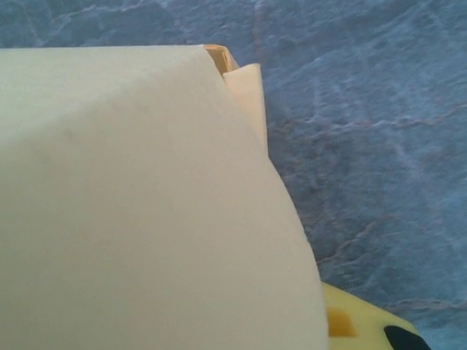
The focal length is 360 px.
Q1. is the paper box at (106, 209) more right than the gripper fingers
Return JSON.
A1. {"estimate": false}

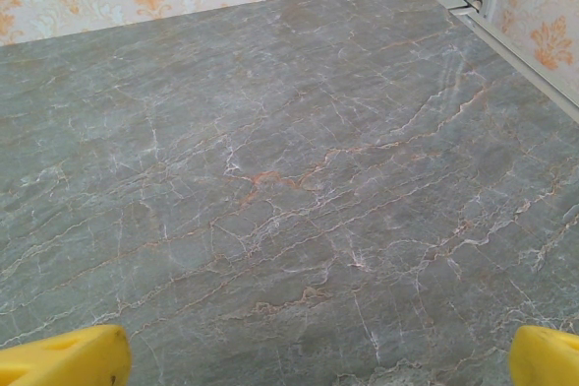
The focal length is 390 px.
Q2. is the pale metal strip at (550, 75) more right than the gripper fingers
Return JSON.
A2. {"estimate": true}

